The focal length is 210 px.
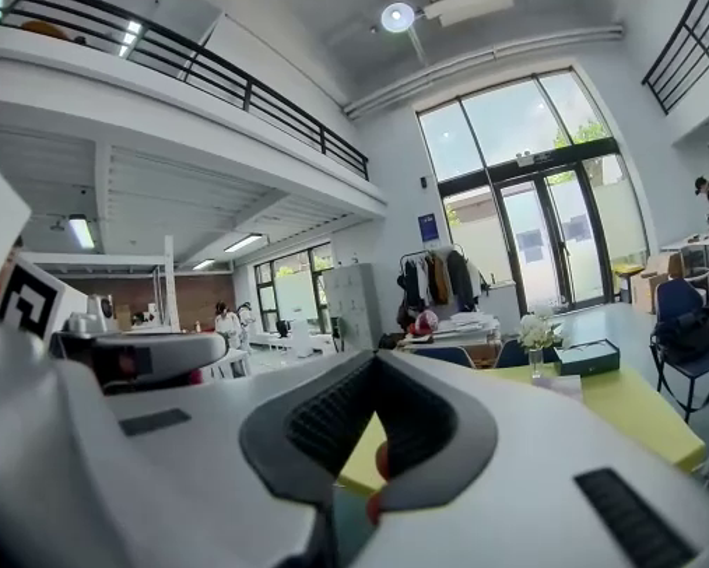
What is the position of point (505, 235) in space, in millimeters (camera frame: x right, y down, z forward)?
(2479, -733, 2884)

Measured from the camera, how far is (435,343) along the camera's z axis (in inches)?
93.88

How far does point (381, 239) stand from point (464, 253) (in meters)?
1.554

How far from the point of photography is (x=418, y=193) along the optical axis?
3.367 meters

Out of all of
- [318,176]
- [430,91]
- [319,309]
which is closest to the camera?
[318,176]

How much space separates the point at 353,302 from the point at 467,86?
467.3 centimetres

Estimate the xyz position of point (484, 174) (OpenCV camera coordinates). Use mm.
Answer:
(2235, -1854, 2900)

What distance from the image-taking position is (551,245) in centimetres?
249.9

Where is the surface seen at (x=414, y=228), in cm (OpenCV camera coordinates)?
(104.4, -95.4, 347.7)

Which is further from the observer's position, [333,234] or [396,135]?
[333,234]

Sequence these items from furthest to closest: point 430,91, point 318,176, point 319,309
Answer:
point 319,309 > point 430,91 > point 318,176

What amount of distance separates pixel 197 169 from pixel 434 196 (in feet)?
11.128

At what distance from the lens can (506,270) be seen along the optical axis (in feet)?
9.669

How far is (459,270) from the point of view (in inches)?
110.55

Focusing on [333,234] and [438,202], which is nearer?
[438,202]

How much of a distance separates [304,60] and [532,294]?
17.917 ft

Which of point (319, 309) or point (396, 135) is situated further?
point (319, 309)

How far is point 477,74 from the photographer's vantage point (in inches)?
90.10

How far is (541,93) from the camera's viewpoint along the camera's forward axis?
196.7 centimetres

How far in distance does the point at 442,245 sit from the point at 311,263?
319.6cm

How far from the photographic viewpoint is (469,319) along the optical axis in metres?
2.334

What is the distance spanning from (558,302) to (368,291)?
3.282 m

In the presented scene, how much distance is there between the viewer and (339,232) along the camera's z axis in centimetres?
439.3
